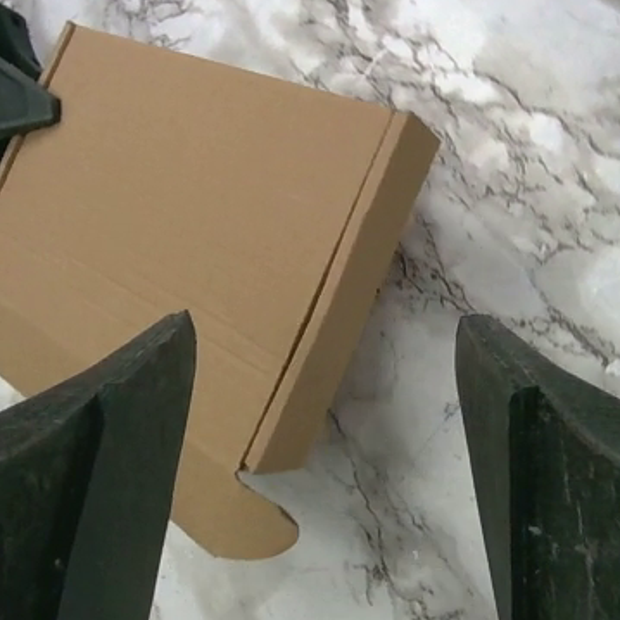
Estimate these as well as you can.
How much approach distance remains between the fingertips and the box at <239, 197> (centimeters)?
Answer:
9.0
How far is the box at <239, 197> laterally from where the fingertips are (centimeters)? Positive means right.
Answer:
-3.4
